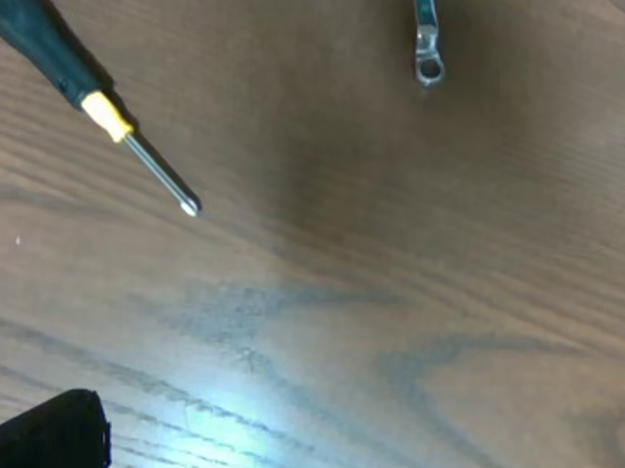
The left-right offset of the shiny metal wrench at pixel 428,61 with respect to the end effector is 0.9 inches right.
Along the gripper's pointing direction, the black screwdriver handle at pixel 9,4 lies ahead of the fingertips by 8.2 inches.
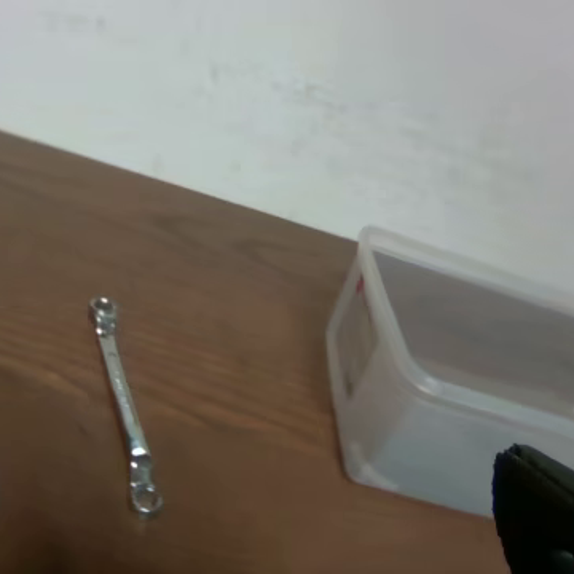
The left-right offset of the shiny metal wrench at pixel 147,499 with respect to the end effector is 1.9 inches left.
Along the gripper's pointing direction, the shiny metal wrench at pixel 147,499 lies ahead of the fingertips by 4.7 inches.
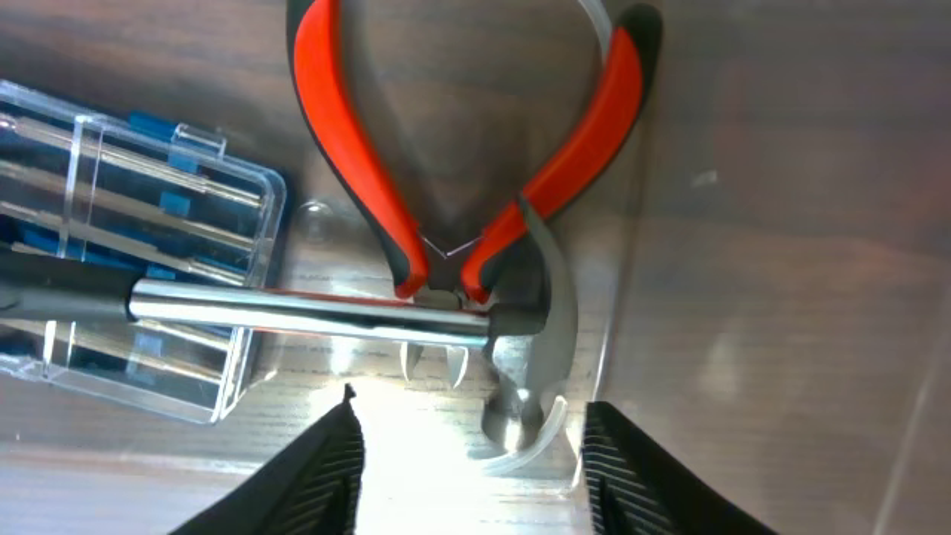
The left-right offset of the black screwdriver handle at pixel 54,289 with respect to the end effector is 3.8 inches left.
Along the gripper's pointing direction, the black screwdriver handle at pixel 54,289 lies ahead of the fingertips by 1.0 inches.
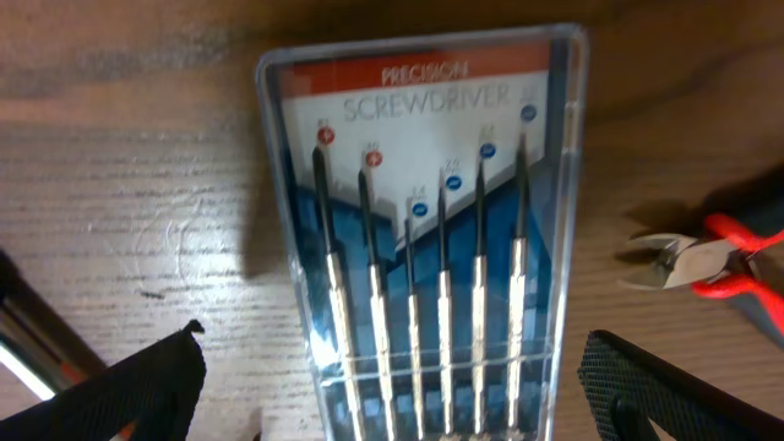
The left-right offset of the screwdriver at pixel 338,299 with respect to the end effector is 0.6 inches left.
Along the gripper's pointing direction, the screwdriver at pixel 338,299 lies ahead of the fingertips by 0.9 inches.
